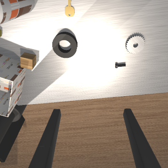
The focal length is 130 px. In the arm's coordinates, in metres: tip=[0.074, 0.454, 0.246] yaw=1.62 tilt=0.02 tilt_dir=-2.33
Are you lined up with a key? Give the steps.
Key: pixel (69, 10)
Going straight down, the gripper lands at: (90, 36)
Error right in the image ≈ -0.046 m
Error up in the image ≈ 0.056 m
Image right, in the arm's axes = (cos(yaw), sin(yaw)) = (cos(1.62), sin(1.62)) = (-0.049, 0.999)
Image up, in the arm's axes = (-sin(yaw), cos(yaw)) = (-0.999, -0.049)
Move = error right · image right + error up · image up = -0.046 · (-0.049, 0.999) + 0.056 · (-0.999, -0.049) = (-0.054, -0.049) m
Target = tip + move = (0.074, 0.454) + (-0.054, -0.049) = (0.020, 0.405) m
Distance to move = √((-0.054)² + (-0.049)²) = 0.073 m
Lined up (within 0.02 m)? 0.073 ≥ 0.02, so no
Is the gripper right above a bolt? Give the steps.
Bolt: pixel (119, 65)
Going straight down, the gripper lands at: (90, 36)
Error right in the image ≈ 0.081 m
Error up in the image ≈ -0.075 m
Image right, in the arm's axes = (cos(yaw), sin(yaw)) = (cos(1.62), sin(1.62)) = (-0.049, 0.999)
Image up, in the arm's axes = (-sin(yaw), cos(yaw)) = (-0.999, -0.049)
Move = error right · image right + error up · image up = 0.081 · (-0.049, 0.999) + (-0.075) · (-0.999, -0.049) = (0.071, 0.085) m
Target = tip + move = (0.074, 0.454) + (0.071, 0.085) = (0.145, 0.539) m
Distance to move = √(0.071² + 0.085²) = 0.111 m
Lined up (within 0.02 m)? 0.111 ≥ 0.02, so no
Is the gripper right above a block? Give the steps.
Block: pixel (28, 61)
Going straight down, the gripper lands at: (90, 36)
Error right in the image ≈ -0.154 m
Error up in the image ≈ -0.053 m
Image right, in the arm's axes = (cos(yaw), sin(yaw)) = (cos(1.62), sin(1.62)) = (-0.049, 0.999)
Image up, in the arm's axes = (-sin(yaw), cos(yaw)) = (-0.999, -0.049)
Move = error right · image right + error up · image up = -0.154 · (-0.049, 0.999) + (-0.053) · (-0.999, -0.049) = (0.060, -0.151) m
Target = tip + move = (0.074, 0.454) + (0.060, -0.151) = (0.134, 0.303) m
Distance to move = √(0.060² + (-0.151)²) = 0.162 m
Lined up (within 0.02 m)? 0.162 ≥ 0.02, so no
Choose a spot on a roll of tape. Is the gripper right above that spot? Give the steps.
Roll of tape: pixel (60, 50)
Going straight down, the gripper lands at: (90, 36)
Error right in the image ≈ -0.075 m
Error up in the image ≈ -0.030 m
Image right, in the arm's axes = (cos(yaw), sin(yaw)) = (cos(1.62), sin(1.62)) = (-0.049, 0.999)
Image up, in the arm's axes = (-sin(yaw), cos(yaw)) = (-0.999, -0.049)
Move = error right · image right + error up · image up = -0.075 · (-0.049, 0.999) + (-0.030) · (-0.999, -0.049) = (0.034, -0.073) m
Target = tip + move = (0.074, 0.454) + (0.034, -0.073) = (0.108, 0.381) m
Distance to move = √(0.034² + (-0.073)²) = 0.081 m
Lined up (within 0.02 m)? 0.081 ≥ 0.02, so no
